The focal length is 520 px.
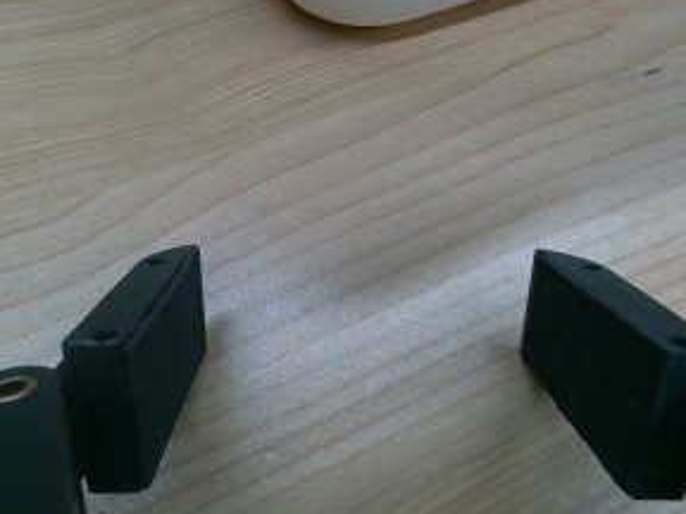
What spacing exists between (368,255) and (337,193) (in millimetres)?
18

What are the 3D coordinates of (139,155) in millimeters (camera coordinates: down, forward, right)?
(-26, 129, -52)

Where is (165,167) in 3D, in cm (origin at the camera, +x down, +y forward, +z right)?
(-2.2, 12.7, -4.5)

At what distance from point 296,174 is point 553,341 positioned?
7.1 centimetres

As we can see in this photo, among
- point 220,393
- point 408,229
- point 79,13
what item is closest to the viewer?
point 220,393

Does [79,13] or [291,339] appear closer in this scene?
[291,339]

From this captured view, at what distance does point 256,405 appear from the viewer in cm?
10.1

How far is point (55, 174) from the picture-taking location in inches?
4.89

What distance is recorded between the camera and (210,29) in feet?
0.50

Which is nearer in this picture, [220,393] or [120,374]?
[120,374]

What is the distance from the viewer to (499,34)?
0.16m

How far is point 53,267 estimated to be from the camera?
0.11 metres

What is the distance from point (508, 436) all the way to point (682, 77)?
0.12 meters

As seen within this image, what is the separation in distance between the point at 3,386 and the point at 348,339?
0.208 ft

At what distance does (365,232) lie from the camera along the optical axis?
0.12 meters

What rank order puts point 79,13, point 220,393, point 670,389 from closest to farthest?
point 670,389, point 220,393, point 79,13

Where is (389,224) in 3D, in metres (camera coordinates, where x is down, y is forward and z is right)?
(-0.008, 0.123, 0.011)

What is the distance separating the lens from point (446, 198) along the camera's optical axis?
12.7 centimetres

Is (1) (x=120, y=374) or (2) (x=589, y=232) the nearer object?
(1) (x=120, y=374)

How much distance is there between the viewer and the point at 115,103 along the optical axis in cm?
13.7

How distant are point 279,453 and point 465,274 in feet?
0.18

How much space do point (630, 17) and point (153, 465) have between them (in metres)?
0.18

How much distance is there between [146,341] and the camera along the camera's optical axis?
2.72 inches
